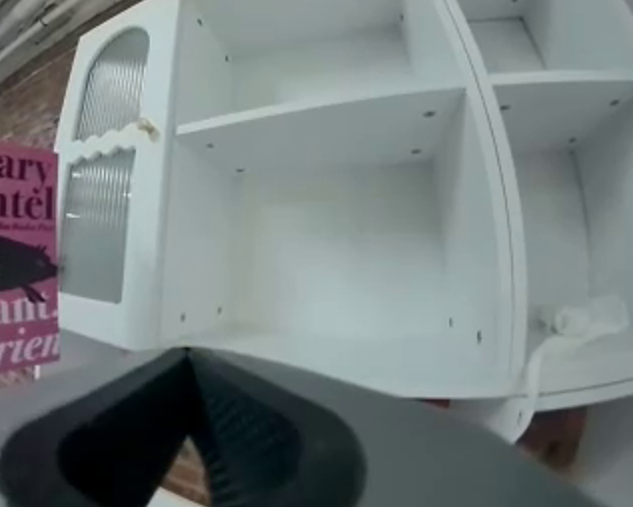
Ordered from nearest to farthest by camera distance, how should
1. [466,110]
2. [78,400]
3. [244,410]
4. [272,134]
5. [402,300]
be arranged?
[78,400], [244,410], [466,110], [272,134], [402,300]

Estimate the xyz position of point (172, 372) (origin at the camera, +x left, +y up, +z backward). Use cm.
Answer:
(4.5, -4.2, -9.2)

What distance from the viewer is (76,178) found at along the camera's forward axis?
400mm

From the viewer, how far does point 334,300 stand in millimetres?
567

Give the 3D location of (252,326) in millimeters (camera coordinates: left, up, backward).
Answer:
(118, -144, -584)

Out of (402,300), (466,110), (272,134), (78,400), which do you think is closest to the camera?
(78,400)

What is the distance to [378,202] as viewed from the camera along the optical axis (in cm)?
56.5

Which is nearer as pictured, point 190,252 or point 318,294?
point 190,252

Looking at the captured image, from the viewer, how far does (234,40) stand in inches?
21.89

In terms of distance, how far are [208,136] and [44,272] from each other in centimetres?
29.0

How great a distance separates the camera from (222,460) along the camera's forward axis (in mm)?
90

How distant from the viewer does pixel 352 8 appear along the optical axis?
1.690ft

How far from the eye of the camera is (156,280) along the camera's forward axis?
0.354 meters

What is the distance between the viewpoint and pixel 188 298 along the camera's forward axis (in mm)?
425

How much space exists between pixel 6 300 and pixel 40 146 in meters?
1.164

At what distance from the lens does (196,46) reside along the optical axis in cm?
43.8

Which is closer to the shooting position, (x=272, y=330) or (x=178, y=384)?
(x=178, y=384)

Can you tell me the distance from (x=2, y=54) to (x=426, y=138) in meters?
2.002

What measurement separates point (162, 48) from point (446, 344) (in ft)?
2.156

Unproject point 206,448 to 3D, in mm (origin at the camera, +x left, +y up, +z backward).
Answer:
(33, -71, -96)

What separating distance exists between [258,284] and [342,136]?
1.035 ft

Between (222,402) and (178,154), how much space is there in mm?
398

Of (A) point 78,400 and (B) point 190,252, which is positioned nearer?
(A) point 78,400
